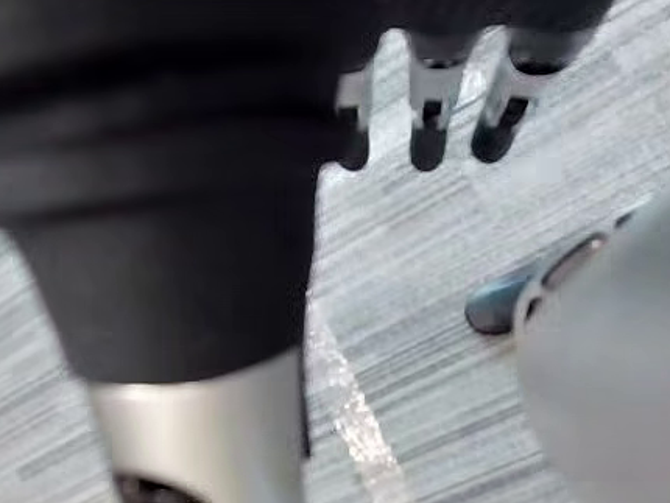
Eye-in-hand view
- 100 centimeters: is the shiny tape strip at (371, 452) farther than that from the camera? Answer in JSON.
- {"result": false}
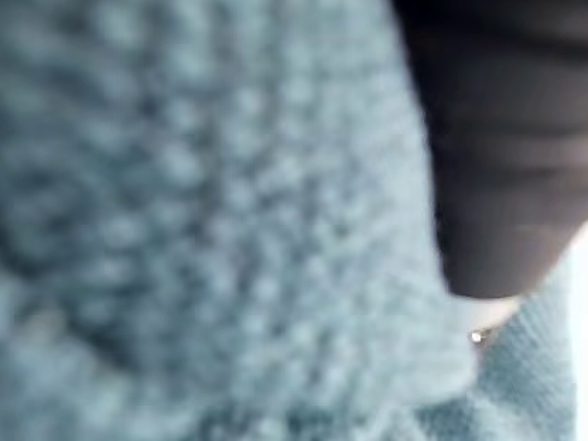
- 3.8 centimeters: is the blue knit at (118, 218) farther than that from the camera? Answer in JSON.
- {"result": true}
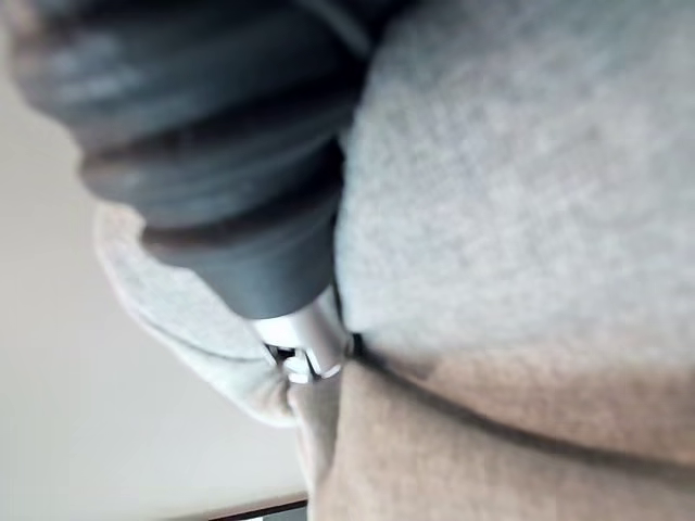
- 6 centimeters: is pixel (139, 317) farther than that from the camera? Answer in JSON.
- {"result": true}
